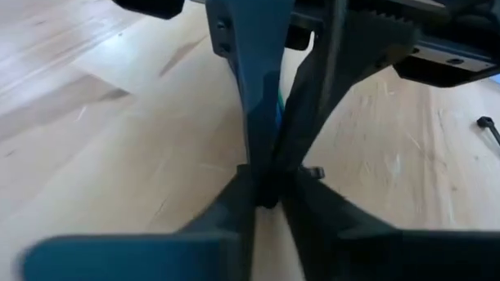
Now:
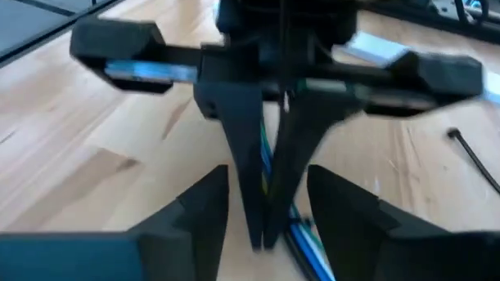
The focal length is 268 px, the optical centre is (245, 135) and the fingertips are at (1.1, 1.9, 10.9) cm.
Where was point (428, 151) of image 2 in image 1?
[458, 138]
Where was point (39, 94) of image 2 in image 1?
[27, 5]
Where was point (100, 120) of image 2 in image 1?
[93, 44]
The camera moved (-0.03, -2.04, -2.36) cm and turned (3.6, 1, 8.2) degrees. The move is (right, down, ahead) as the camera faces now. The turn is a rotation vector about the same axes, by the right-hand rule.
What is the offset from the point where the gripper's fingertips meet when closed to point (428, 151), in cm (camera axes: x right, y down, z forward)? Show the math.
In image 1: (458, 138)
Lens distortion: small
Corrected for the turn = (458, 138) rotated by (-3.6, -1, -8.2) degrees = (450, 125)
Parallax in y = 125 - 151 = -26 px
Pixels from centre = 125 - 135 = -10 px
Depth = (focal length * move down - pixels from centre * move ahead) / parallax = (268 * (-2.04) - (-10) * (-2.36)) / (-26) = (-546.72 - 23.6) / (-26) = -570.32 / (-26) = 21.9 cm
Right of the camera: about 15.1 cm
Down from the camera: about 1.3 cm
Offset = (right, down, depth) - fingertips = (15.1, 1.3, 21.9) - (1.1, 1.9, 10.9) = (14.0, -0.6, 11.0) cm
Between the fingers? no
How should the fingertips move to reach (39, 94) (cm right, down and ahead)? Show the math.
In image 1: (27, 5)
Lens distortion: small
Corrected for the turn = (27, 5) rotated by (-3.6, -1, -8.2) degrees = (10, 55)
Parallax in y = 55 - 94 = -39 px
Pixels from centre = 55 - 135 = -80 px
Depth = (focal length * move down - pixels from centre * move ahead) / parallax = (268 * (-2.04) - (-80) * (-2.36)) / (-39) = (-546.72 - 188.8) / (-39) = -735.52 / (-39) = 18.9 cm
Right of the camera: about -14.7 cm
Down from the camera: about -3.0 cm
Offset = (right, down, depth) - fingertips = (-14.7, -3.0, 18.9) - (1.1, 1.9, 10.9) = (-15.8, -4.9, 8.0) cm
Between the fingers? no
